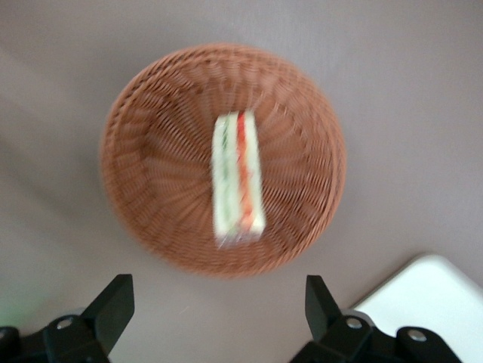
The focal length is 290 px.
At what distance from the camera does the basket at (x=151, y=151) appear?
I'd say 388 millimetres.
Distance of the sandwich from the gripper fingertips?
Distance is 157 millimetres.
To line the hand up with the basket, how far left or right, and how far up or down?
It needs 109 millimetres left and 59 millimetres up.
